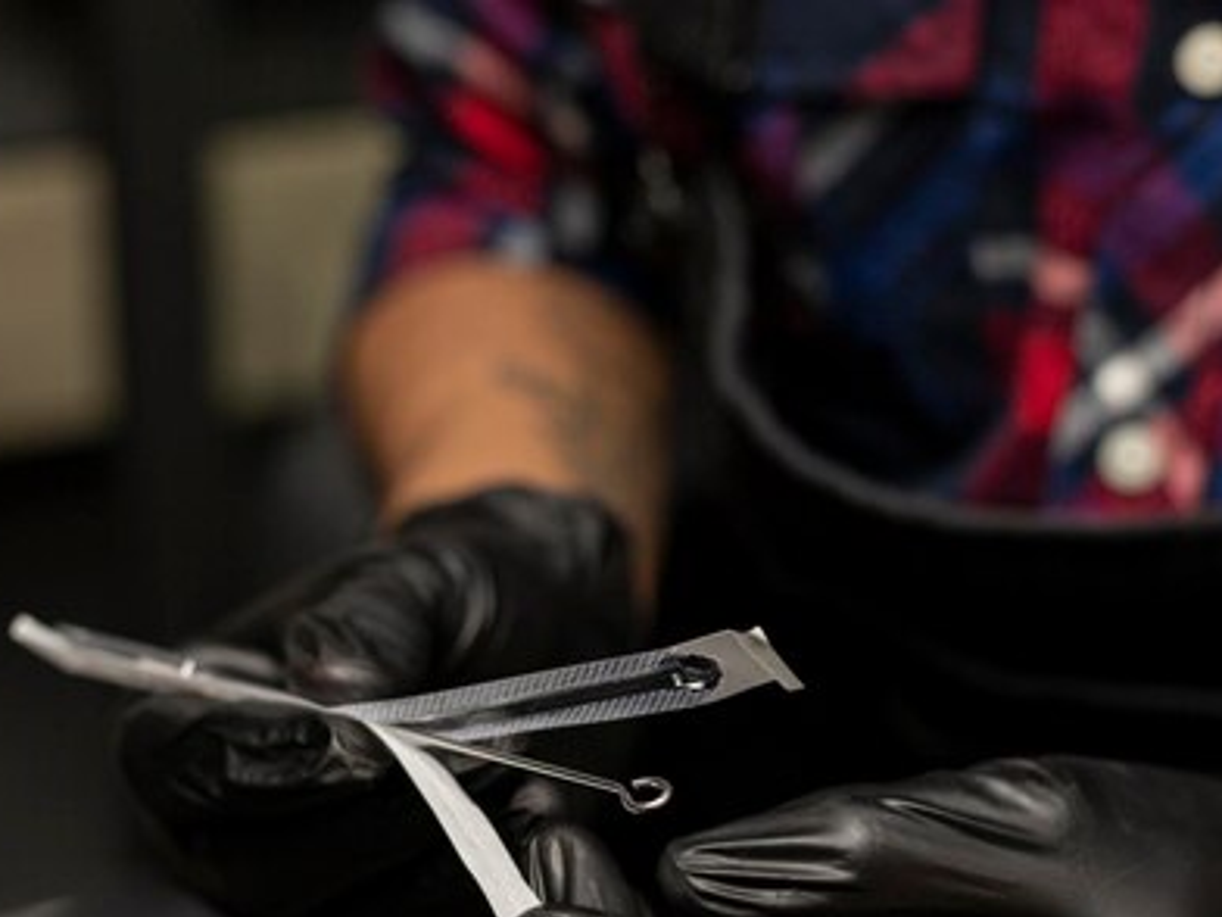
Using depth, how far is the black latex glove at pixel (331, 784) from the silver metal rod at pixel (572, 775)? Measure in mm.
Approx. 69 mm
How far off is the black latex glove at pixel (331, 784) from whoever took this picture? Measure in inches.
Approx. 30.5 in
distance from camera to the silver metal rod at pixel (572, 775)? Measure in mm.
Approx. 727 mm
